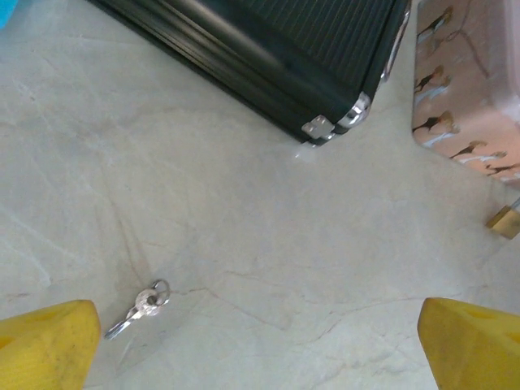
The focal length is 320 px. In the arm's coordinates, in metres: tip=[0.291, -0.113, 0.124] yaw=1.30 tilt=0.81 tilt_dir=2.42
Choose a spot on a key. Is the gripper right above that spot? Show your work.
Key: at (140, 307)
Spot straight below the gripper: (181, 298)
Error right in the picture ≈ -0.022 m
Error up in the picture ≈ -0.003 m
Picture right, in the arm's axes = (cos(yaw), sin(yaw)) = (cos(1.30), sin(1.30)) = (0.267, 0.964)
Picture up, in the arm's axes = (-sin(yaw), cos(yaw)) = (-0.964, 0.267)
Move = error right * picture right + error up * picture up = -0.022 * (0.267, 0.964) + (-0.003) * (-0.964, 0.267) = (-0.003, -0.022) m
Target = tip + move = (0.291, -0.113) + (-0.003, -0.022) = (0.288, -0.135) m
Length of the move = sqrt((-0.003)^2 + (-0.022)^2) = 0.022 m
Lined up (within 0.02 m)? 0.022 >= 0.02, so no
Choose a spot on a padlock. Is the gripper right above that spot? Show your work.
Padlock: at (505, 219)
Spot straight below the gripper: (181, 298)
Error right in the picture ≈ 0.291 m
Error up in the picture ≈ 0.062 m
Picture right, in the arm's axes = (cos(yaw), sin(yaw)) = (cos(1.30), sin(1.30)) = (0.267, 0.964)
Picture up, in the arm's axes = (-sin(yaw), cos(yaw)) = (-0.964, 0.267)
Move = error right * picture right + error up * picture up = 0.291 * (0.267, 0.964) + 0.062 * (-0.964, 0.267) = (0.018, 0.297) m
Target = tip + move = (0.291, -0.113) + (0.018, 0.297) = (0.309, 0.184) m
Length of the move = sqrt(0.018^2 + 0.297^2) = 0.298 m
Lined up (within 0.02 m)? 0.298 >= 0.02, so no
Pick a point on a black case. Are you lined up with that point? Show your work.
Black case: at (268, 57)
Spot straight below the gripper: (181, 298)
Error right in the picture ≈ 0.028 m
Error up in the picture ≈ 0.128 m
Picture right, in the arm's axes = (cos(yaw), sin(yaw)) = (cos(1.30), sin(1.30)) = (0.267, 0.964)
Picture up, in the arm's axes = (-sin(yaw), cos(yaw)) = (-0.964, 0.267)
Move = error right * picture right + error up * picture up = 0.028 * (0.267, 0.964) + 0.128 * (-0.964, 0.267) = (-0.116, 0.061) m
Target = tip + move = (0.291, -0.113) + (-0.116, 0.061) = (0.175, -0.052) m
Length of the move = sqrt((-0.116)^2 + 0.061^2) = 0.131 m
Lined up (within 0.02 m)? 0.131 >= 0.02, so no
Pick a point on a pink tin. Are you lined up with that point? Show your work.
Pink tin: at (467, 89)
Spot straight below the gripper: (181, 298)
Error right in the picture ≈ 0.205 m
Error up in the picture ≈ 0.155 m
Picture right, in the arm's axes = (cos(yaw), sin(yaw)) = (cos(1.30), sin(1.30)) = (0.267, 0.964)
Picture up, in the arm's axes = (-sin(yaw), cos(yaw)) = (-0.964, 0.267)
Move = error right * picture right + error up * picture up = 0.205 * (0.267, 0.964) + 0.155 * (-0.964, 0.267) = (-0.095, 0.239) m
Target = tip + move = (0.291, -0.113) + (-0.095, 0.239) = (0.196, 0.126) m
Length of the move = sqrt((-0.095)^2 + 0.239^2) = 0.257 m
Lined up (within 0.02 m)? 0.257 >= 0.02, so no
